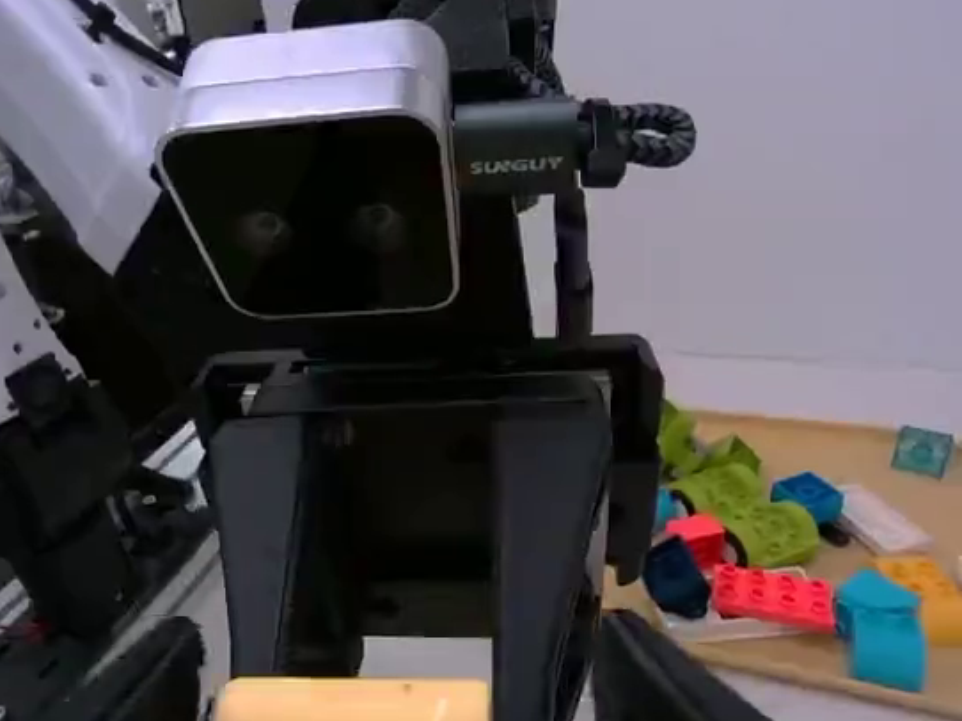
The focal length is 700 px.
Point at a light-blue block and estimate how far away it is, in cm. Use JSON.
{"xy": [888, 650], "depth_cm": 37.0}
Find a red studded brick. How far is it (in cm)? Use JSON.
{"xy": [771, 595], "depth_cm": 41.1}
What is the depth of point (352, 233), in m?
0.113
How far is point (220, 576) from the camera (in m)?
0.521
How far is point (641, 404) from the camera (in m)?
0.145
